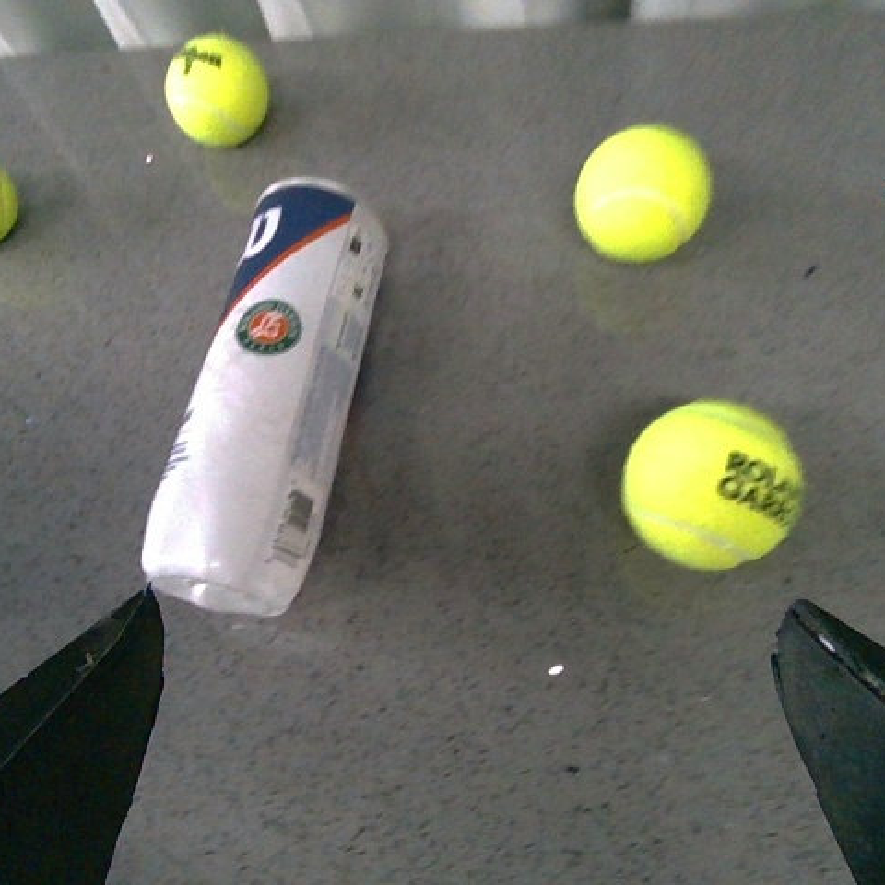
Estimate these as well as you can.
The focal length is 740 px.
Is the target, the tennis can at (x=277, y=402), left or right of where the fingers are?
left
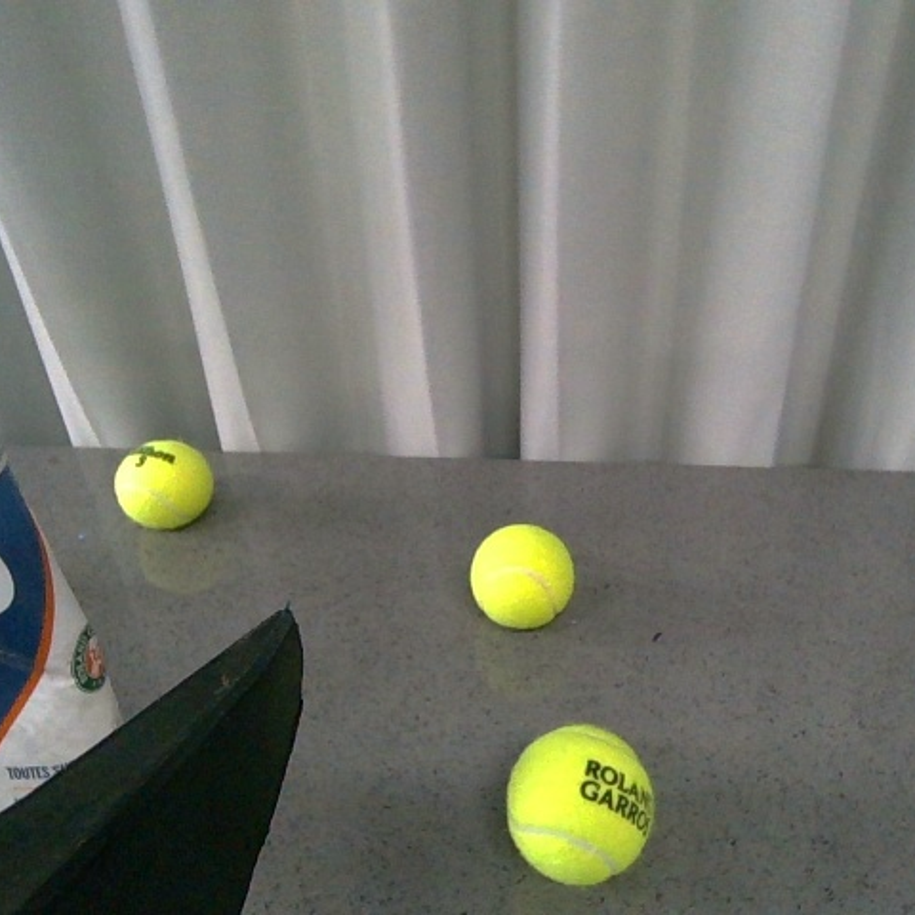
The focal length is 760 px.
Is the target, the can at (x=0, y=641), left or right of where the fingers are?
left
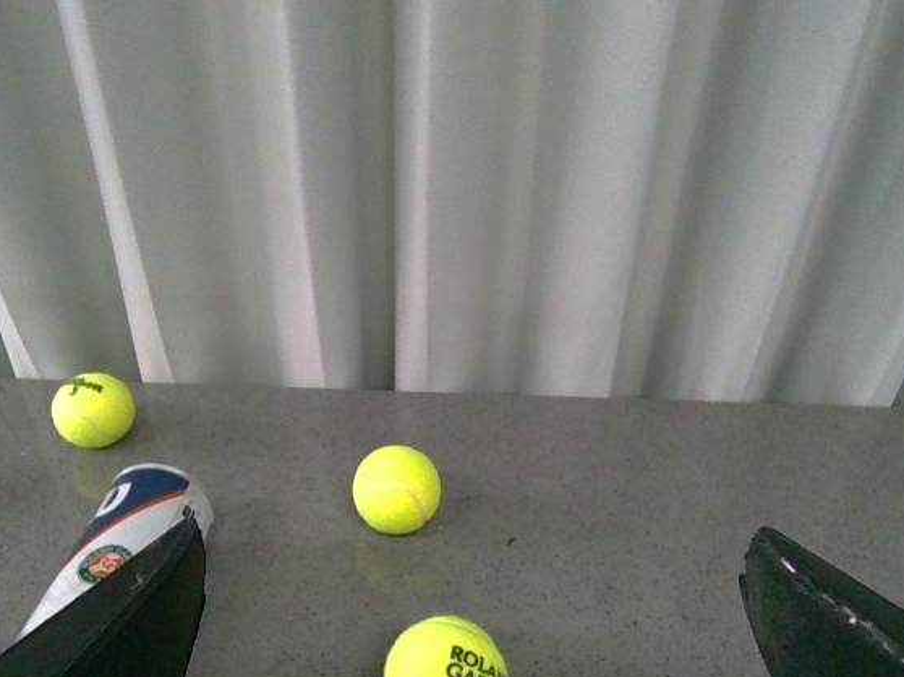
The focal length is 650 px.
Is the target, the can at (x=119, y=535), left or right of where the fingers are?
left
